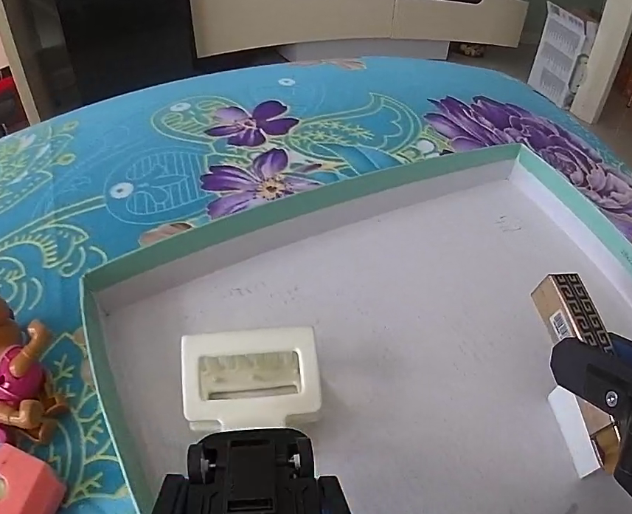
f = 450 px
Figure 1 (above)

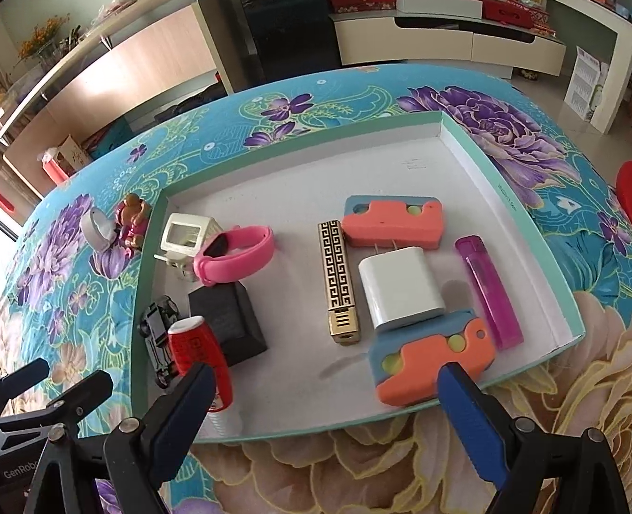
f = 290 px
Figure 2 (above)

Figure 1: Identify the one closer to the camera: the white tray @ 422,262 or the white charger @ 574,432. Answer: the white charger
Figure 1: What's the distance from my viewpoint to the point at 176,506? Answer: ~3.5 inches
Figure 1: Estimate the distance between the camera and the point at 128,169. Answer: ~11.2 inches
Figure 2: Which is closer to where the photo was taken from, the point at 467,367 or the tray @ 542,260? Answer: the point at 467,367
